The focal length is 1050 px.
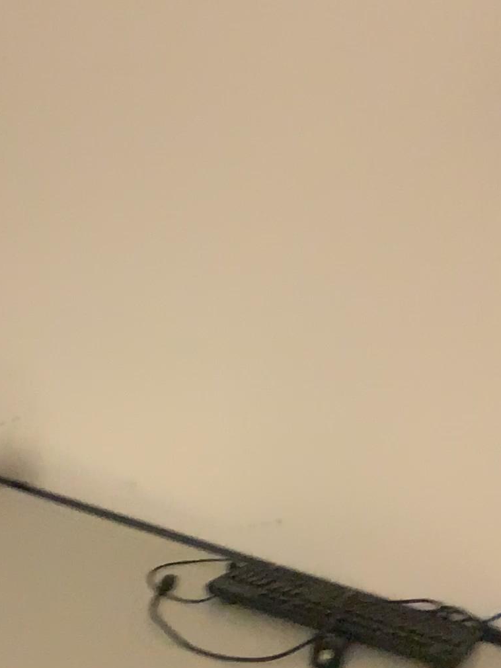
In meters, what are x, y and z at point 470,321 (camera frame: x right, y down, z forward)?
(0.38, -0.02, 1.85)

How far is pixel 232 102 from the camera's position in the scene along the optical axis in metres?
2.05

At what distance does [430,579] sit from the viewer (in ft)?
6.38

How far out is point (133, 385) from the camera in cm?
225

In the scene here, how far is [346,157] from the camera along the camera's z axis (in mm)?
1938

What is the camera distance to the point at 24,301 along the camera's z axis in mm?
2386

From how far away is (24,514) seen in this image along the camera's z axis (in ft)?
7.25

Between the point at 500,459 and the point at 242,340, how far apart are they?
0.55 metres

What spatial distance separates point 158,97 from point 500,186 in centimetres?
72

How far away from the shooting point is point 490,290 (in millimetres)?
1829

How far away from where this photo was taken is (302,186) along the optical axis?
1.99 m

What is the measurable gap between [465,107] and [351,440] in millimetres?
623

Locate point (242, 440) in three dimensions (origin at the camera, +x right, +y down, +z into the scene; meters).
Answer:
(-0.02, 0.21, 2.12)

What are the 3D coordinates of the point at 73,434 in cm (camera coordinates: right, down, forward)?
(-40, 23, 236)

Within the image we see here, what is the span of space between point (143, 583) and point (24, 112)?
1068 millimetres

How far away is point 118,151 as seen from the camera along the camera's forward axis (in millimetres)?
2202
